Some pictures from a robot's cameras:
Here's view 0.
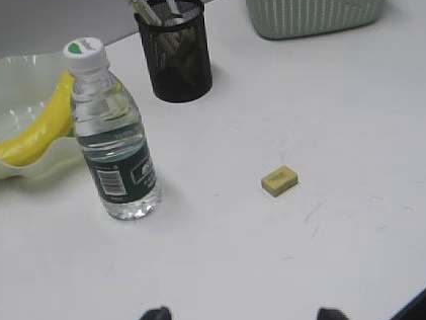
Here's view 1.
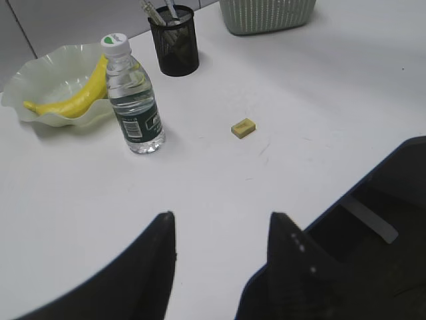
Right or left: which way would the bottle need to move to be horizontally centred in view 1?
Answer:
Right.
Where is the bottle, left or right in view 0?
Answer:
Left.
